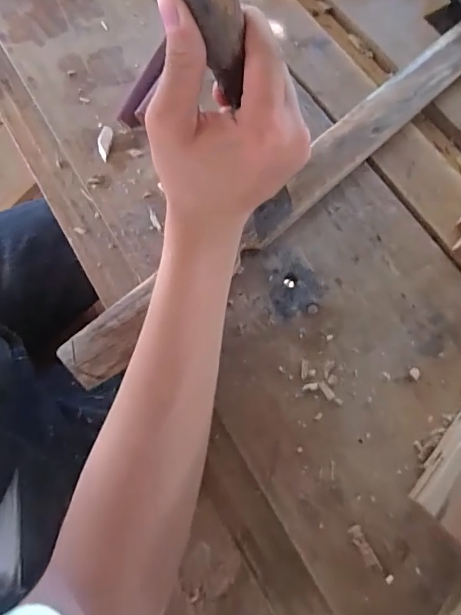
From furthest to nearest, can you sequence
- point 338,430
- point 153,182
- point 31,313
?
point 31,313 > point 153,182 > point 338,430

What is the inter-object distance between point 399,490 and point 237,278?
16.8 centimetres

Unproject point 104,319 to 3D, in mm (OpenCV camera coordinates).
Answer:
(-81, 1, 306)

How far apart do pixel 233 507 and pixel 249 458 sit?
0.038 metres

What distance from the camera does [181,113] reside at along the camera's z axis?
8.11 inches

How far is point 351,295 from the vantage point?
0.322 m

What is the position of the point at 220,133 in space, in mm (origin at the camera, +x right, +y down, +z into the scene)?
(-5, -89, 204)

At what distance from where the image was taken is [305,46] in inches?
14.37

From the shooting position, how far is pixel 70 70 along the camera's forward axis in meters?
0.359

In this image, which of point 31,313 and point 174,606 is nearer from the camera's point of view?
point 31,313

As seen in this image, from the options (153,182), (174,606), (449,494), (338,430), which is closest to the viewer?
(449,494)

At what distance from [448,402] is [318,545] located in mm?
120

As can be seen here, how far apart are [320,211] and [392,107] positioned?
0.372 feet

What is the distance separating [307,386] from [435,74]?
11.33 inches

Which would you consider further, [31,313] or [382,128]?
[31,313]

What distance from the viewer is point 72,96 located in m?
0.356

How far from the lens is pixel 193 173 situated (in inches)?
8.66

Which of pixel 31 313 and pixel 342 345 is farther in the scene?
pixel 31 313

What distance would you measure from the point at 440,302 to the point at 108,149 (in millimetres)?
282

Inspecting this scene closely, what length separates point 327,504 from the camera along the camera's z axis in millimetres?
299

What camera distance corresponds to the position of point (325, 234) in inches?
12.93

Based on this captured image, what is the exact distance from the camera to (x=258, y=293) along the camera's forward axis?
0.323 m

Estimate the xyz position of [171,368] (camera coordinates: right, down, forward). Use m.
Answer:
(-0.031, 0.027, 0.261)
